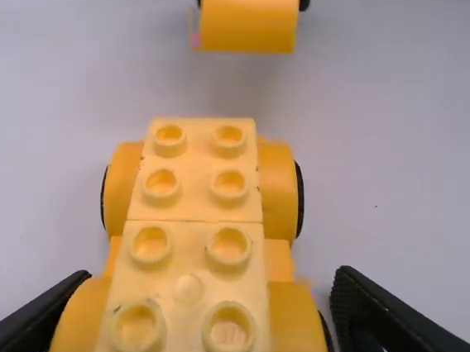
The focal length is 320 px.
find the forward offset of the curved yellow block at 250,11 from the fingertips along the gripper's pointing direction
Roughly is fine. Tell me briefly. Close to 0.05 m.
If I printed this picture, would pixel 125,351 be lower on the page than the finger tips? Yep.
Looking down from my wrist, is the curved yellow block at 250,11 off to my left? nope
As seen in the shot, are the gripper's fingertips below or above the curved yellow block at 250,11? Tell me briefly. In the shot, the gripper's fingertips are below the curved yellow block at 250,11.
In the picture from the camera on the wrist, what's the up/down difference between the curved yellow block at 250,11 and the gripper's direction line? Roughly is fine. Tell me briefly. 0.07 m up relative to the gripper axis.
